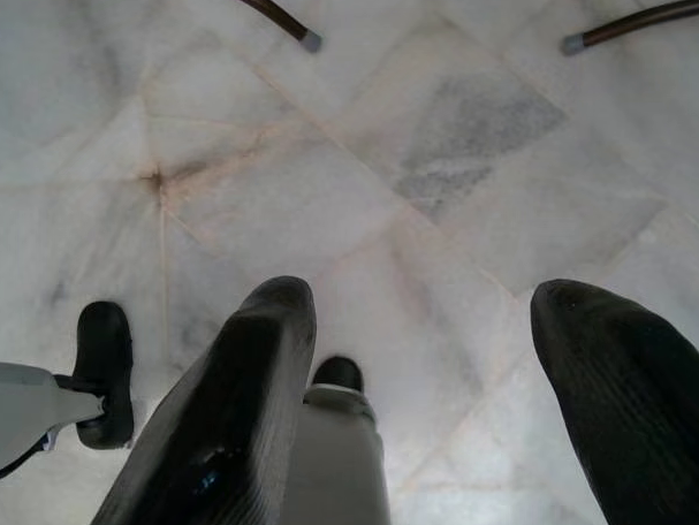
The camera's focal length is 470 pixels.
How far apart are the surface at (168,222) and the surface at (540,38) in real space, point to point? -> 59.8cm
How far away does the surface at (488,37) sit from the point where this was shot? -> 66.8cm
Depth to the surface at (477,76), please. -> 66.2cm
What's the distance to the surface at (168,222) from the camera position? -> 66.1cm
